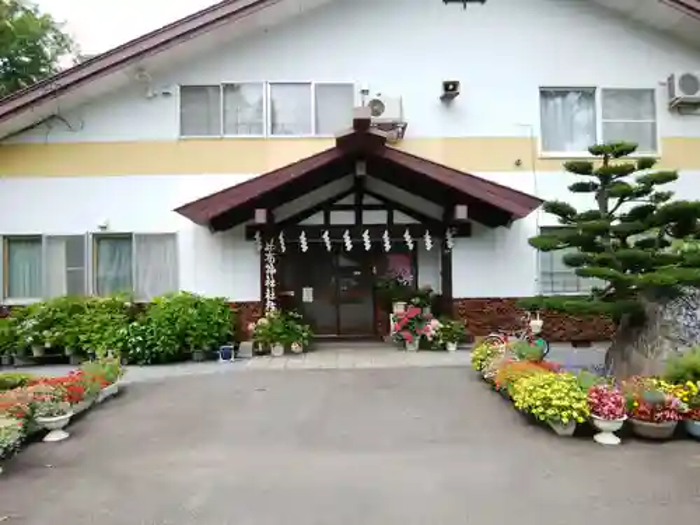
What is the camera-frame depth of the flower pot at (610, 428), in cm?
520.7
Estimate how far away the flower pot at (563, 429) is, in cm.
532.8
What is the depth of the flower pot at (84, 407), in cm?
637.5
